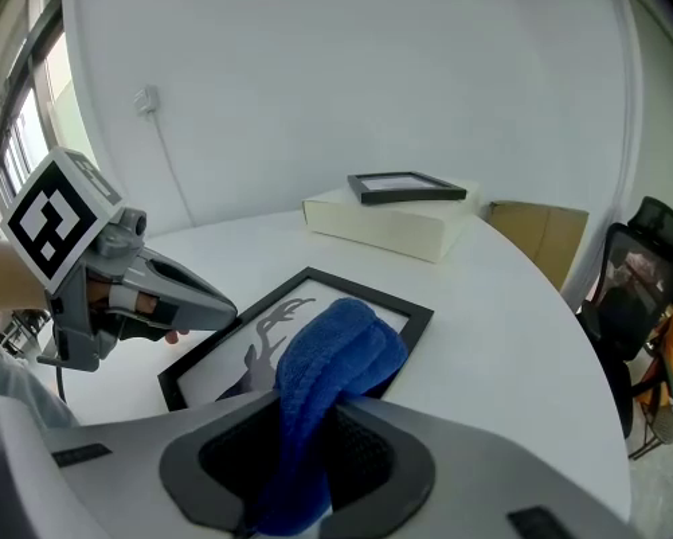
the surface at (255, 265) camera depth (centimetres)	29.6
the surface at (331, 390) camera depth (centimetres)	8.6
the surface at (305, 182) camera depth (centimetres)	58.7
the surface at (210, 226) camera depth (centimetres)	56.7
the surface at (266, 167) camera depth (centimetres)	55.4
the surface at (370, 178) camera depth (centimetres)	39.9
